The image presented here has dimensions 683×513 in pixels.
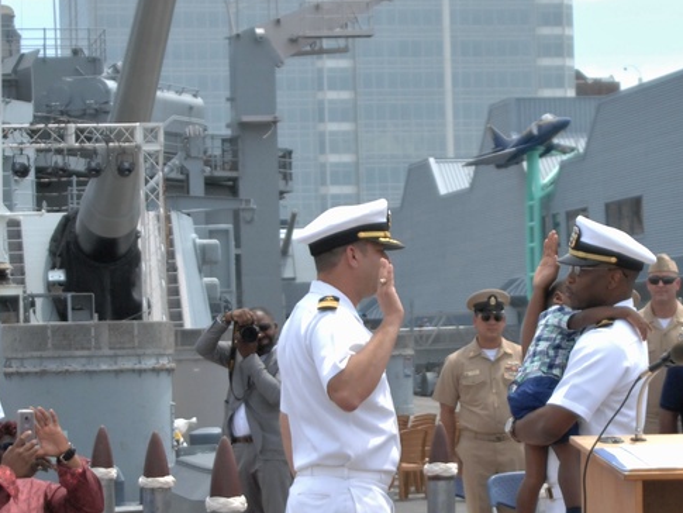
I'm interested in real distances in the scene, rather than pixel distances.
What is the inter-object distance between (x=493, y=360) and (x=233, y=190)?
23364 millimetres

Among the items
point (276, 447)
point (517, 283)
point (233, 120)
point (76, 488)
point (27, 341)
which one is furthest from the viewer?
point (517, 283)

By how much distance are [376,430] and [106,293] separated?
507 inches

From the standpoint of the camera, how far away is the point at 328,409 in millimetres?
5473

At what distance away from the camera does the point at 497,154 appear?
52.0 meters

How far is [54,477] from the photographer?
13135 millimetres

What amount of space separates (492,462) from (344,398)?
564 centimetres

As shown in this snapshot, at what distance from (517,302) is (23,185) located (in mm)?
30450

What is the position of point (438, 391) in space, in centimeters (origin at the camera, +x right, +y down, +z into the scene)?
(59, 82, 1086)

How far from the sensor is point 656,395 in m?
9.87

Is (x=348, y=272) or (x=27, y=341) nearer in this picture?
(x=348, y=272)

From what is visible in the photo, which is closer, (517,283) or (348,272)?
(348,272)

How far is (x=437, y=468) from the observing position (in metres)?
9.31

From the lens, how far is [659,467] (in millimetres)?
4706

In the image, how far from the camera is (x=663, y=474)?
4689mm

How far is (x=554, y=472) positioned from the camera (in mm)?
5609

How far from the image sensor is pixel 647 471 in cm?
469

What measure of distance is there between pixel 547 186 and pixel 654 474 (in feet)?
153

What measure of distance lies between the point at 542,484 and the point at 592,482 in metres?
0.58

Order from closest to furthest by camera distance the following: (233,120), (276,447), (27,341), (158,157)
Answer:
1. (276,447)
2. (27,341)
3. (158,157)
4. (233,120)

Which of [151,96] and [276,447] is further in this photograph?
[151,96]

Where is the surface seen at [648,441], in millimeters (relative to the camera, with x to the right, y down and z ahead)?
(860, 520, 4998)

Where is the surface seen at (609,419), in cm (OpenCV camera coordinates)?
(82, 50, 548)
